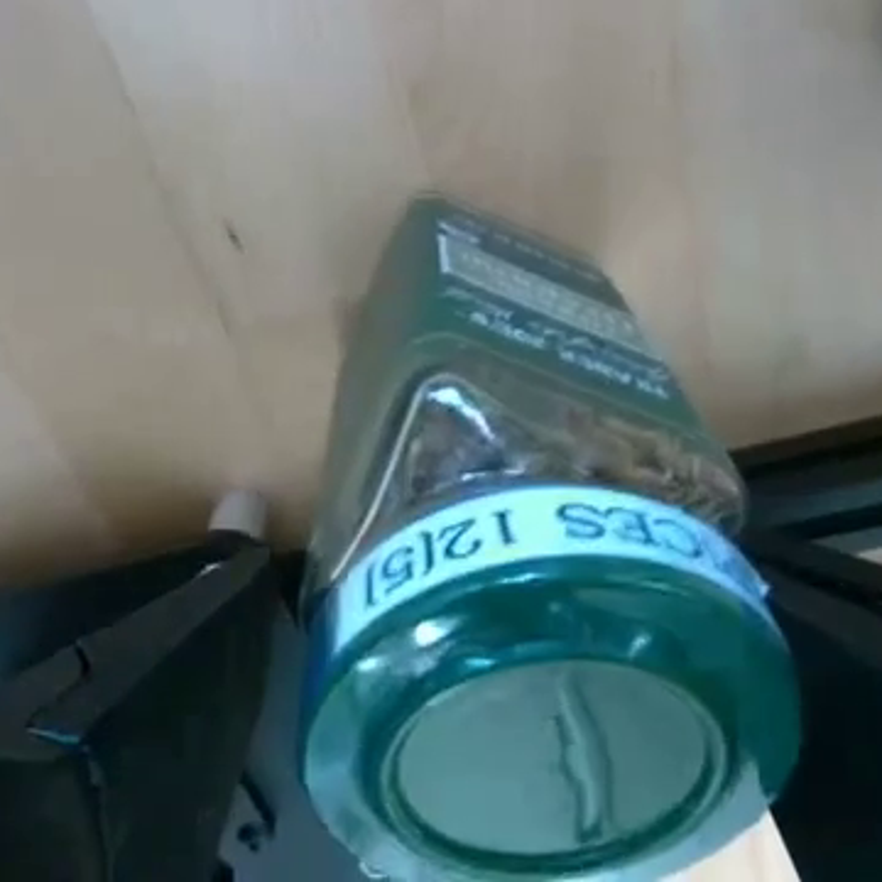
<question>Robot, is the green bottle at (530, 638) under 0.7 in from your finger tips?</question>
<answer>No.</answer>
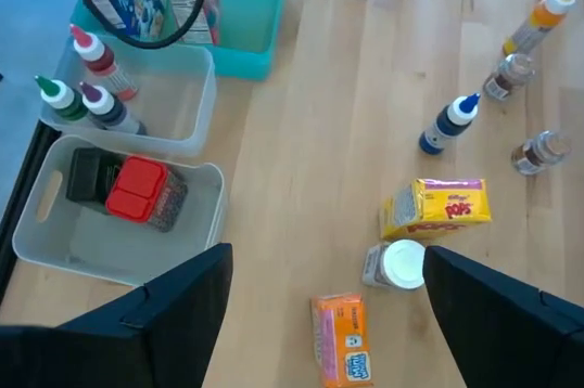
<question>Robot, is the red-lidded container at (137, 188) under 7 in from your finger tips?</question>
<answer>No.</answer>
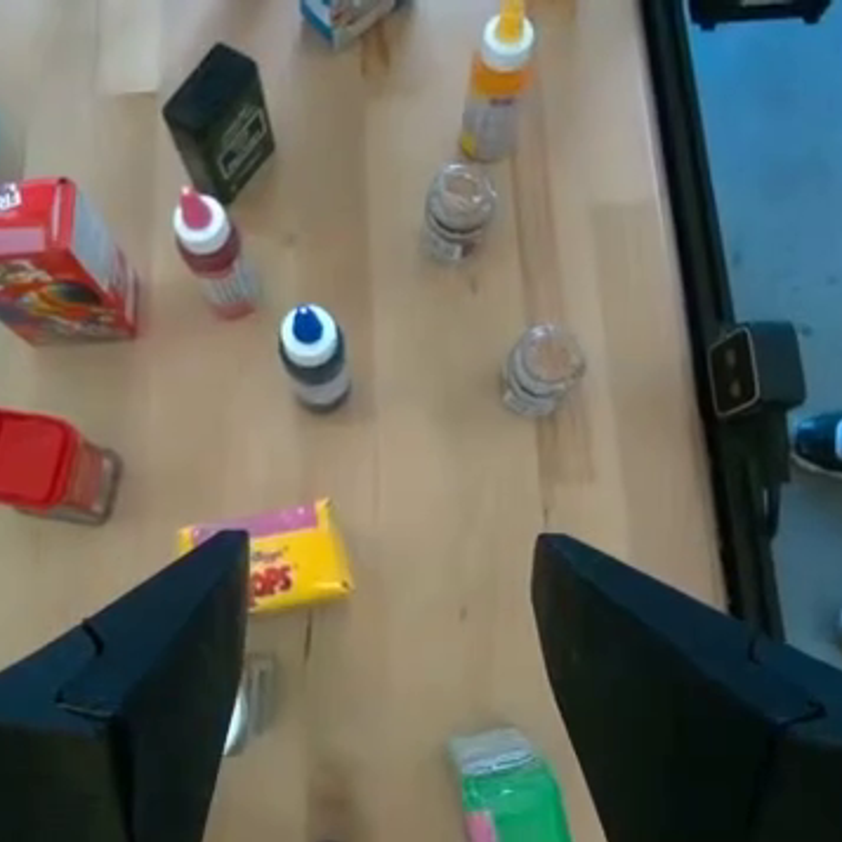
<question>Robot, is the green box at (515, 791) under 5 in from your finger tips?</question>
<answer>No.</answer>
